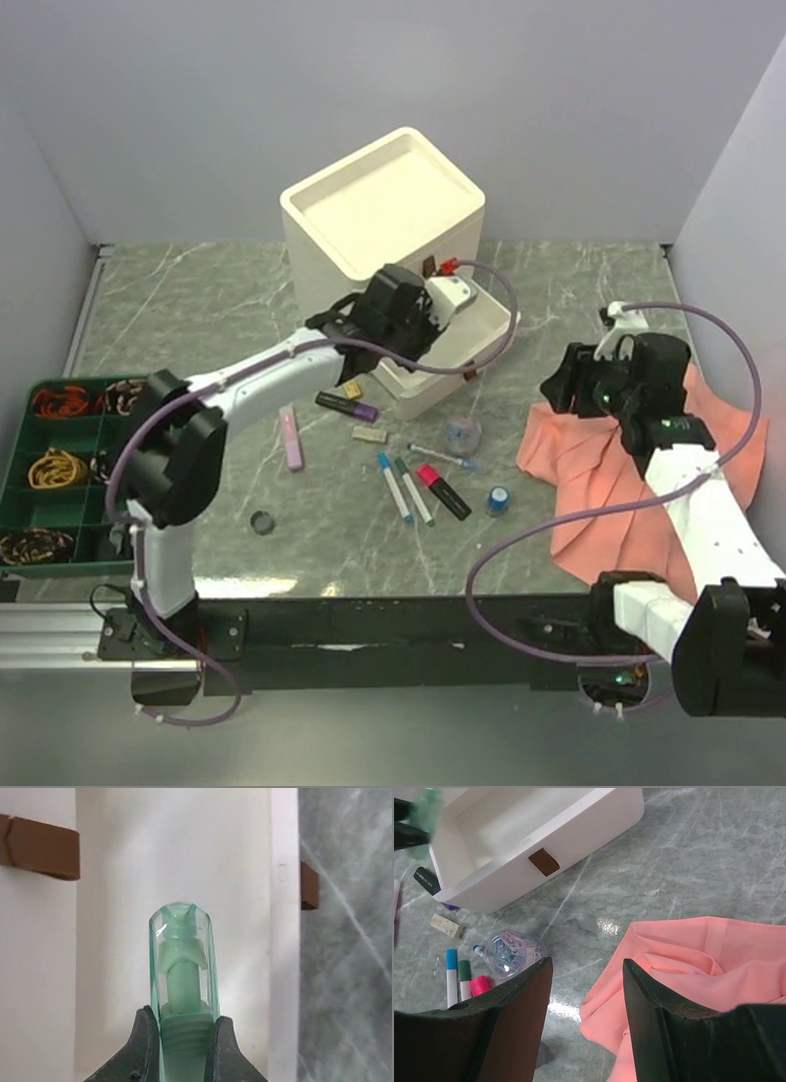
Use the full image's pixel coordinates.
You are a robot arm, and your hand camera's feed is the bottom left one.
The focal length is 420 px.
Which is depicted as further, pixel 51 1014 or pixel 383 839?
pixel 383 839

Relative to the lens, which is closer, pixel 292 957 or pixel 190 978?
pixel 190 978

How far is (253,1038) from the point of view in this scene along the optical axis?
27.1 cm

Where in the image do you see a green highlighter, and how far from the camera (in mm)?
[183, 956], 138 mm

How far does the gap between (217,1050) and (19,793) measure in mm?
142

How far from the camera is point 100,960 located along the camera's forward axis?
293 millimetres

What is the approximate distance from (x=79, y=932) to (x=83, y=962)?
0.021m

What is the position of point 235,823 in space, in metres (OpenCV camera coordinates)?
(0.027, -0.076, 0.294)

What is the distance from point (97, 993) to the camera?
0.957ft

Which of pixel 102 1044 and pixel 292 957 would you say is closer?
pixel 292 957

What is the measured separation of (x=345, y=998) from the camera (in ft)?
0.864

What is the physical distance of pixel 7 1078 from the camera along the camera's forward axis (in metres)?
0.163

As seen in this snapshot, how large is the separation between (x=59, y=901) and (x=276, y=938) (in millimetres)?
108

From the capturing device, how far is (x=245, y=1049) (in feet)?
0.891

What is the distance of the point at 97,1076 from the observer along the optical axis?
87 mm

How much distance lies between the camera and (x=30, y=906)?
18.4cm

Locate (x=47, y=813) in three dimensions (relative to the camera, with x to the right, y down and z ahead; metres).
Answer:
(-0.070, -0.057, 0.204)
